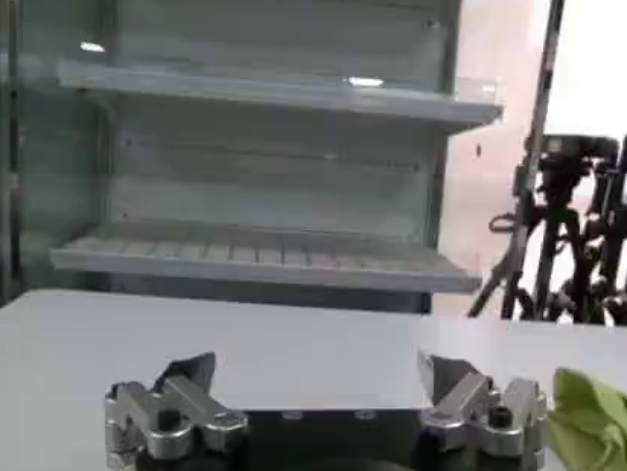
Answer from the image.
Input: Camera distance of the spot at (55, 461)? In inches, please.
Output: 11.1 in
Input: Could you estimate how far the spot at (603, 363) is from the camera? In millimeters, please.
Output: 525 mm
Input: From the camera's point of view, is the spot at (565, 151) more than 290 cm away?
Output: no
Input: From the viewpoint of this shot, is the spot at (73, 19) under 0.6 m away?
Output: no
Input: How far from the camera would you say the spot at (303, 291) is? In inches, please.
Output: 54.3 in
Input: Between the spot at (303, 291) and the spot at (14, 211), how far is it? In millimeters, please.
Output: 746 mm
